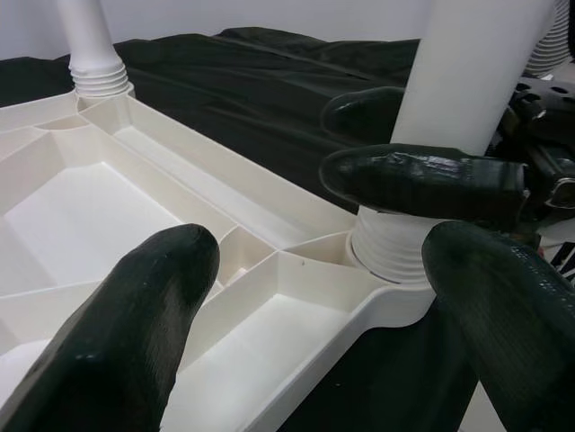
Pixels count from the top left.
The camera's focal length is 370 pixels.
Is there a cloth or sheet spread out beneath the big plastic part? Yes, there is.
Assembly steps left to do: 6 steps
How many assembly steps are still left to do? 6 steps
Tell me how far into the scene the spot at (x=534, y=285) sits, measured from the camera. 0.06 m
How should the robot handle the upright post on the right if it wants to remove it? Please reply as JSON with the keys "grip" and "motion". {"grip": "hold the post firmly around its smooth shaft without crushing it", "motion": "keep the base steady and try a gentle twist, then lift straight up once it is loose"}
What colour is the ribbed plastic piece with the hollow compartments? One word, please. White
Give me the depth of the threaded collar near (x=391, y=247). 0.17 m
How far does the camera sit from the spot at (x=457, y=389)? 0.17 m
